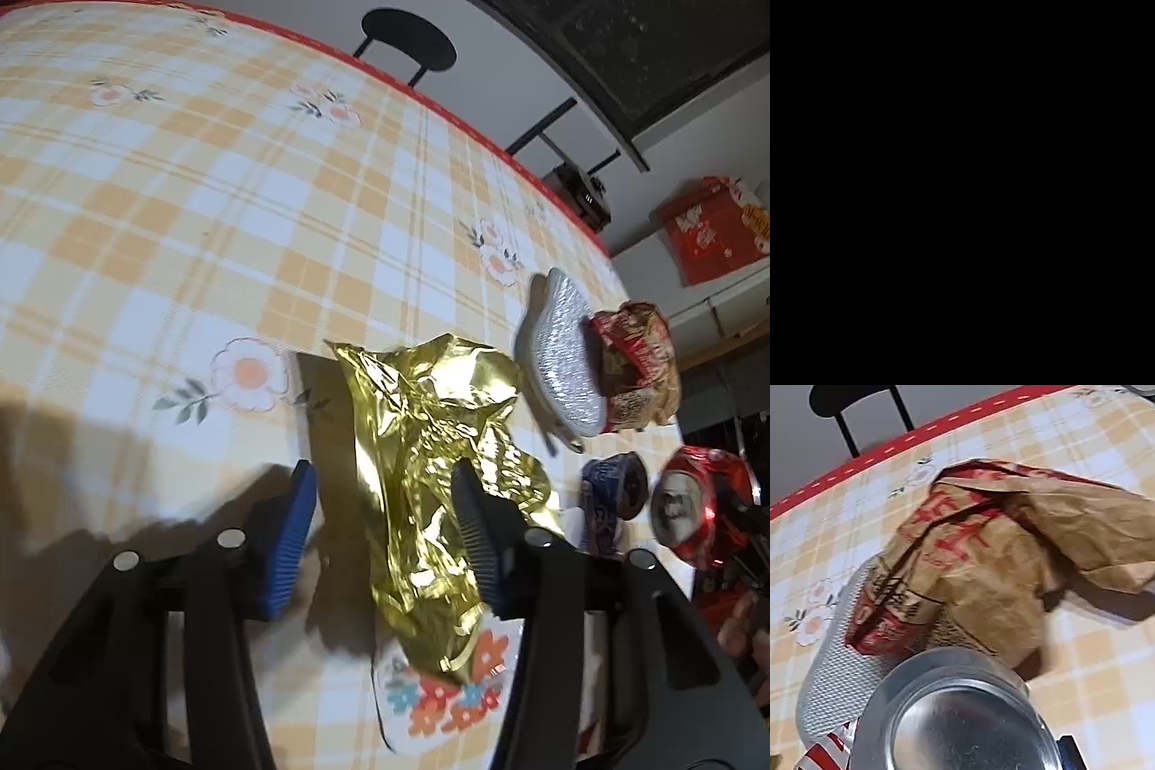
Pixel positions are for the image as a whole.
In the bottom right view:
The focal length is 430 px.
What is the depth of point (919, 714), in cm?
9.1
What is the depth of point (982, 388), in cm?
115.8
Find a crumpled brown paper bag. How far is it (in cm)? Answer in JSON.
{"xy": [1032, 550], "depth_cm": 21.9}
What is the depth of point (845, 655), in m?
0.267
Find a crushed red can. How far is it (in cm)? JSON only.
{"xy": [955, 766], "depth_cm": 8.8}
